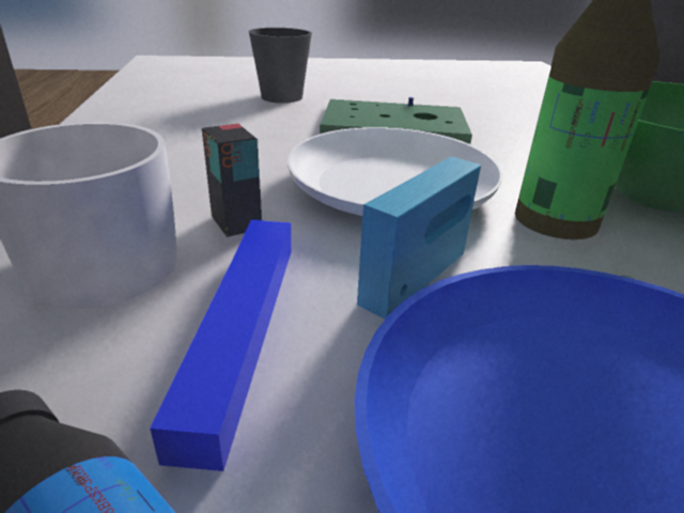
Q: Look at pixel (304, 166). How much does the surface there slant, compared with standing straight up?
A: 57°
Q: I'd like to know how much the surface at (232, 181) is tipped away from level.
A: 90°
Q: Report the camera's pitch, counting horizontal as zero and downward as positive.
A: 32°
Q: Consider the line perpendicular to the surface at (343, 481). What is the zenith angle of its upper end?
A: 0°
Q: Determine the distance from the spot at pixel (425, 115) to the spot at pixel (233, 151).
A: 329 millimeters
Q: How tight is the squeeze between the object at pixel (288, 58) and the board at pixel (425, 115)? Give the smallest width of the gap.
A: 43 millimeters
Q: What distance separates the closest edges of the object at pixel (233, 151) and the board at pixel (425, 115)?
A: 188 millimeters
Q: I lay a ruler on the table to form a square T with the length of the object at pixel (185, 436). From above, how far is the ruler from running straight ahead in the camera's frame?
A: 86°
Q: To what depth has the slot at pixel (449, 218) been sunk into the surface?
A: 6 millimeters
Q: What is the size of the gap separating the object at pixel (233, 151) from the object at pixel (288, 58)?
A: 284 millimeters
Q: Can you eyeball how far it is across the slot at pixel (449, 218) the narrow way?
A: 17 millimeters
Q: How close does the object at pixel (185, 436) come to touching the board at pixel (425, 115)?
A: 239 millimeters
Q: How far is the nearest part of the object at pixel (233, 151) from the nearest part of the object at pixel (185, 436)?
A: 22 millimeters
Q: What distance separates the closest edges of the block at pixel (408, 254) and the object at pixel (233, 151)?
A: 102 millimeters
